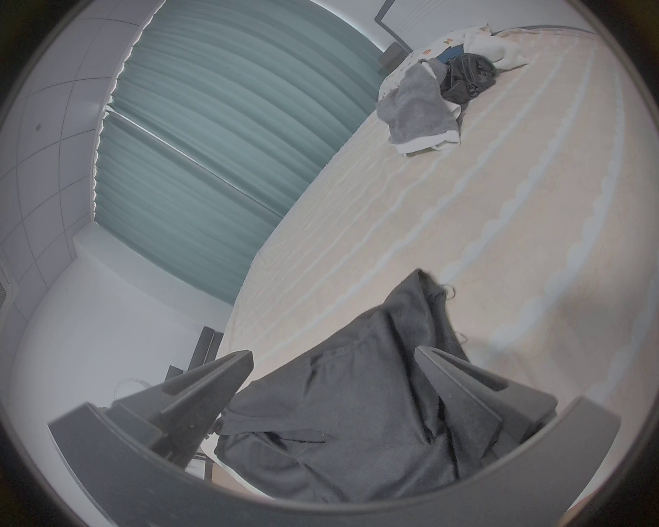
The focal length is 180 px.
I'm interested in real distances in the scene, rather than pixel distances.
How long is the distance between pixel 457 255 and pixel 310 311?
0.804 feet

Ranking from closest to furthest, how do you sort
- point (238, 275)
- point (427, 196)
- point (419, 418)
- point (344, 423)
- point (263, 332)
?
point (419, 418), point (344, 423), point (427, 196), point (263, 332), point (238, 275)

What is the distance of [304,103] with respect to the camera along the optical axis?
1089 mm

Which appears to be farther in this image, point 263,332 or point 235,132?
point 235,132

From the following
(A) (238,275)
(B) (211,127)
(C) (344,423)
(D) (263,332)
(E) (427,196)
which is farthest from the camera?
(A) (238,275)

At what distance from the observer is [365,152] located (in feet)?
1.80

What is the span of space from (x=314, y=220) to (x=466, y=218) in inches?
19.01

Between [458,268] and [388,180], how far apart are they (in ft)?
0.81

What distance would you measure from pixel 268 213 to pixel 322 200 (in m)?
1.15

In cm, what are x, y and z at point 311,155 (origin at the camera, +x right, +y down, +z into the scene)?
(-15.1, -90.6, 134.7)

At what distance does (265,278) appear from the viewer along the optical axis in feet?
2.42

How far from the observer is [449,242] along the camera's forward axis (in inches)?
6.40

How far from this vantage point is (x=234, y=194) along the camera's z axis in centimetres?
148.8

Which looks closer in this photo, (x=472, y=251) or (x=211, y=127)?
(x=472, y=251)

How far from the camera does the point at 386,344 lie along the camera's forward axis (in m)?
0.15

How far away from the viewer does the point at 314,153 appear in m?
1.34

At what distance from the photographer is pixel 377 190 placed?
1.122 feet

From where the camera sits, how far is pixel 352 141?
2.803 ft

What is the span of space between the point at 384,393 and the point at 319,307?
0.608ft

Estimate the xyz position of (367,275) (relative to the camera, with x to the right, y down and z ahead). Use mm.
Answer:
(53, 16, 242)

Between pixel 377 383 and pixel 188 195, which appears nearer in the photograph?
pixel 377 383

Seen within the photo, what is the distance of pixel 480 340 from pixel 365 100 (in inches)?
67.40

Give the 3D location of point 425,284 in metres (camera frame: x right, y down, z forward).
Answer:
(0.090, 0.020, 0.154)
